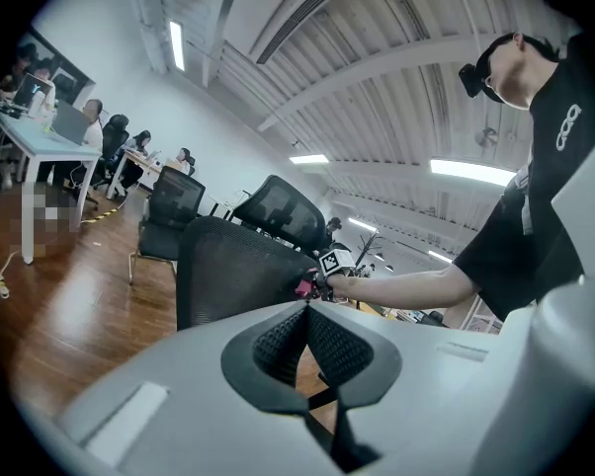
Seen from the camera, the spot at pixel (280, 162) lies at a depth of 3.79 m.
A straight line from the spot at pixel (420, 259) to the spot at pixel (274, 144) would be 5.52 m long.
The spot at pixel (381, 117) and the spot at pixel (280, 162) are 2.84 m apart.
The spot at pixel (420, 259) is at a depth of 3.89 m.
The distance separating the spot at pixel (348, 145) and the spot at pixel (203, 202) is roughly 3.43 m.
The depth of the spot at pixel (359, 152) is 2.50 m.
The spot at pixel (203, 202) sits deeper in the scene than the spot at pixel (348, 145), by 0.68 m.
Between the spot at pixel (381, 117) and the spot at pixel (274, 144), the one closer to the camera is the spot at pixel (381, 117).
